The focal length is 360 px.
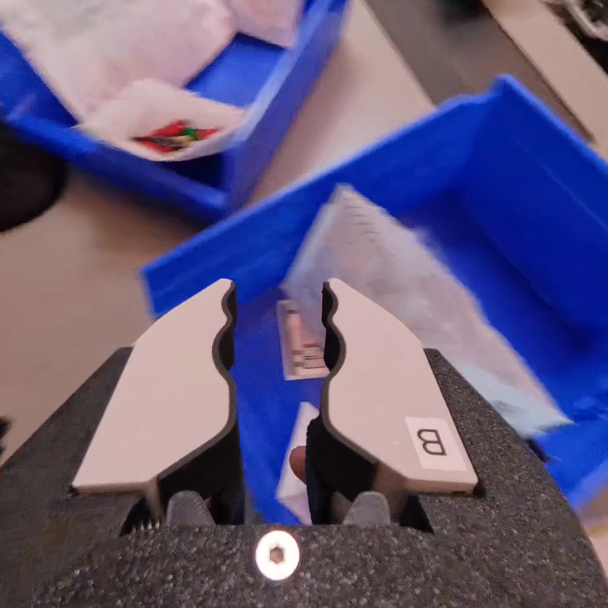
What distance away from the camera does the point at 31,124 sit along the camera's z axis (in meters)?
0.280

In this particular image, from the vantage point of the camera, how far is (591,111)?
0.391 m

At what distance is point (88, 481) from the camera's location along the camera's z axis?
0.197 ft

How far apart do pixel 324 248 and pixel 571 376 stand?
8.49 inches

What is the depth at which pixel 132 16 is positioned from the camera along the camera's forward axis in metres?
0.291

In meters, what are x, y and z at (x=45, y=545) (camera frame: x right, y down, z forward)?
(-0.039, 0.036, 0.051)

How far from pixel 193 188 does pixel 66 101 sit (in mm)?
148

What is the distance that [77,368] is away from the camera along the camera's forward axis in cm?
27.2

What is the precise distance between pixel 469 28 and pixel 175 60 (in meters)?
0.328

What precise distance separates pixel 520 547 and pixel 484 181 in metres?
0.312

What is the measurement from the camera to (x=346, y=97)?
377mm

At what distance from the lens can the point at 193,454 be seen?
2.58 inches

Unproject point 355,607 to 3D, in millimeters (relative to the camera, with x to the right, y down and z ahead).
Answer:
(6, 38, 45)

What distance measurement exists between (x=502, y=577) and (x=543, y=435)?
21.7 cm

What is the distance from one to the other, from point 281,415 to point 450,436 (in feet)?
0.691

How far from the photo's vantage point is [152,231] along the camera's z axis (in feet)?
1.031

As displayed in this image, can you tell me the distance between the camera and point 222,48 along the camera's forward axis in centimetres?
38.6

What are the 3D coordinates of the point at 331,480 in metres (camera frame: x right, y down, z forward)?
(0.005, 0.037, 0.076)
